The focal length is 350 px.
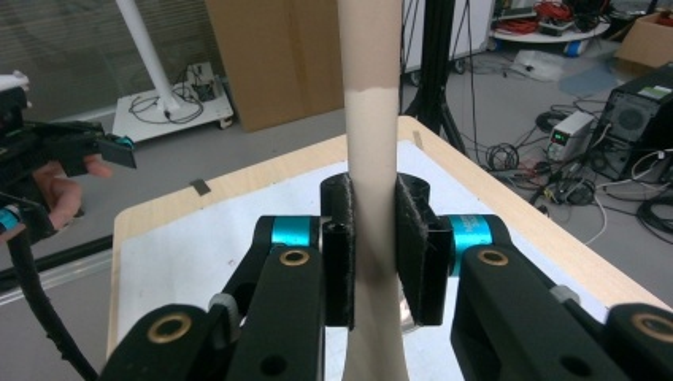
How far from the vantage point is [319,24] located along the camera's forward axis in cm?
175.7

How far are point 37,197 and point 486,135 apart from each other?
1879 mm

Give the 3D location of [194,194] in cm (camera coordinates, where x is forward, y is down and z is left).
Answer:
(60.8, 0.8, 25.0)

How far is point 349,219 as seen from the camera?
80mm

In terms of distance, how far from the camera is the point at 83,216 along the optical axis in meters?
1.544

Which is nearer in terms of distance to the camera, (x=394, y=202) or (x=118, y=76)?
(x=394, y=202)

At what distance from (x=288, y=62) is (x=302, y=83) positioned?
0.140m

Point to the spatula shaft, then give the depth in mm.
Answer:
[373, 119], 85 mm

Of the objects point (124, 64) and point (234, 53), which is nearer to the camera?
point (234, 53)

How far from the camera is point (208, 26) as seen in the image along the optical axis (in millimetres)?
2243

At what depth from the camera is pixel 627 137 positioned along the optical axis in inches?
52.41

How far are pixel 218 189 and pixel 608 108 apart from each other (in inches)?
59.94

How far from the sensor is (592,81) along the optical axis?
2.144m

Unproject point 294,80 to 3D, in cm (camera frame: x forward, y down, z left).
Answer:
(189.3, -60.3, 22.9)

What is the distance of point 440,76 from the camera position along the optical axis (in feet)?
4.492

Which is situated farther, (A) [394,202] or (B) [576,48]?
(B) [576,48]

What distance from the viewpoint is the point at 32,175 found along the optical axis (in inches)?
12.70

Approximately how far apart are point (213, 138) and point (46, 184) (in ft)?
5.532
